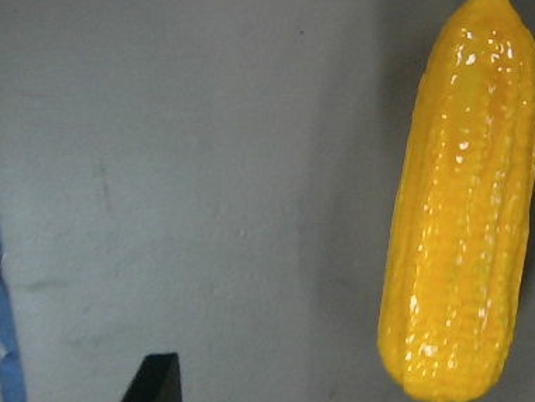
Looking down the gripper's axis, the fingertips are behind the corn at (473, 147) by forty-one millimetres.
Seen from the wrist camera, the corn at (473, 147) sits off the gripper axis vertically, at fifty-one millimetres up.
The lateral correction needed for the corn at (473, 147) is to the right.
